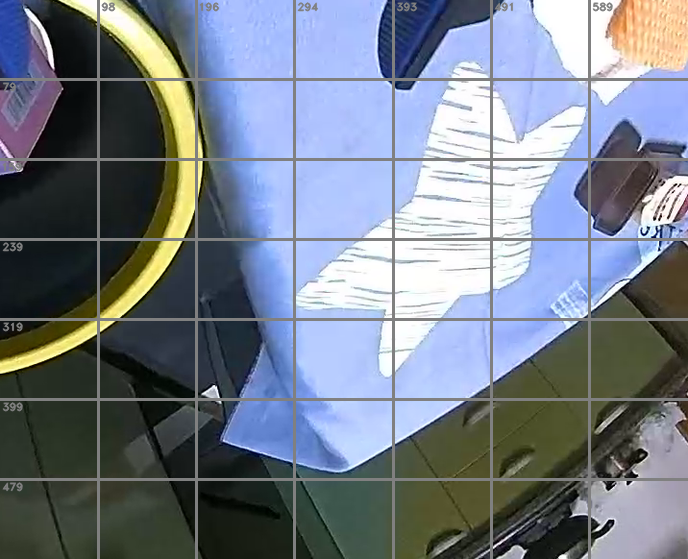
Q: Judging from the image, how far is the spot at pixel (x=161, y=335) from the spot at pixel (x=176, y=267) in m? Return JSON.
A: {"answer_m": 0.24}
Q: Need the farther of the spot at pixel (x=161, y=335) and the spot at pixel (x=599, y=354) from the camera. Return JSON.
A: {"answer": "spot at pixel (x=599, y=354)"}
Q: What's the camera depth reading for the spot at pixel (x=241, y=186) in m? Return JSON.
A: {"answer_m": 0.24}
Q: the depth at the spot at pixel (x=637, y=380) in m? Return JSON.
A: {"answer_m": 1.76}
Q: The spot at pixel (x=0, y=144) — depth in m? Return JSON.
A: {"answer_m": 0.27}
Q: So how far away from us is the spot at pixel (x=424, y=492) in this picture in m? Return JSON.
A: {"answer_m": 1.85}
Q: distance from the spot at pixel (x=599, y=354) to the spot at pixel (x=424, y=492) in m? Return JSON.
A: {"answer_m": 0.72}
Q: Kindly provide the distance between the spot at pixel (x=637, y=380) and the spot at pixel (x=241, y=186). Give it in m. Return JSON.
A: {"answer_m": 1.87}
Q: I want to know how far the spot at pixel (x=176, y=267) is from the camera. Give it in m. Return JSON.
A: {"answer_m": 1.27}
